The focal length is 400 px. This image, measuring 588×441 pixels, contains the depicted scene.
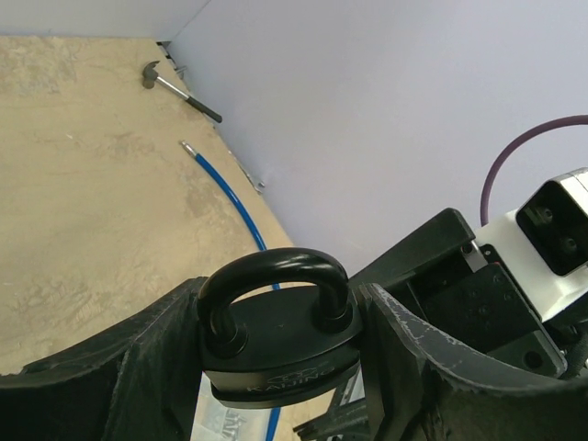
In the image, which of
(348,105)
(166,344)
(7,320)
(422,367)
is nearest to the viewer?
(422,367)

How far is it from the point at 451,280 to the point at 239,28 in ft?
2.22

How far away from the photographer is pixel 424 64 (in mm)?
638

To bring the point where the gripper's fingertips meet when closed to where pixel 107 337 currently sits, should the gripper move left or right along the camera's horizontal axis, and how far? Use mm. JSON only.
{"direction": "left", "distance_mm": 39}

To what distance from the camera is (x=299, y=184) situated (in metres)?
0.80

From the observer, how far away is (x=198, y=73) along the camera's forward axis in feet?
2.61

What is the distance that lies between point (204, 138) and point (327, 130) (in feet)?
0.74

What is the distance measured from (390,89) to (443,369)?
0.67m

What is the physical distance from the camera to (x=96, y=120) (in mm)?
551

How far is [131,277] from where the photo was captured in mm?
489

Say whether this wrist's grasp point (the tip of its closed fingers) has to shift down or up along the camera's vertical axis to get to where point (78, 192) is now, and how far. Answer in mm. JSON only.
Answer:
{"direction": "up", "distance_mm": 59}

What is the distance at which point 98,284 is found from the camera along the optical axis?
1.491ft

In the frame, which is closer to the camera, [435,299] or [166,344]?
[166,344]

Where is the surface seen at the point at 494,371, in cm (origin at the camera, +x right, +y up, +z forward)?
(3.4, -2.6, 6.6)

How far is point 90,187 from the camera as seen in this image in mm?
500

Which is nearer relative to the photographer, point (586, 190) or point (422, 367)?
point (422, 367)

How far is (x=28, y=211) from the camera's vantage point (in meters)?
0.43

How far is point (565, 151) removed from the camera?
0.60 m

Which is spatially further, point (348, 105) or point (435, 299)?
point (348, 105)

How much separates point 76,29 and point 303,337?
2.101 ft

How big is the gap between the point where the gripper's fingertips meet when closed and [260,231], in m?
0.59

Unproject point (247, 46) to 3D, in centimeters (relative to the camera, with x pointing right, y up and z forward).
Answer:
(-8.6, 32.3, 73.8)

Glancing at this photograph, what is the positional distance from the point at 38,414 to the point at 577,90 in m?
0.72

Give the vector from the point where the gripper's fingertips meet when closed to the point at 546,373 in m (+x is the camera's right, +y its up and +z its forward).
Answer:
(0.119, -0.045, 0.028)

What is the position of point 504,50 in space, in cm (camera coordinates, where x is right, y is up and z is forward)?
(32.0, 25.7, 58.9)

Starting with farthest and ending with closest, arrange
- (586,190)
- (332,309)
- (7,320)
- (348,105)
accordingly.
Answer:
(348,105) > (7,320) > (586,190) > (332,309)

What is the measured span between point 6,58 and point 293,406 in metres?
0.60
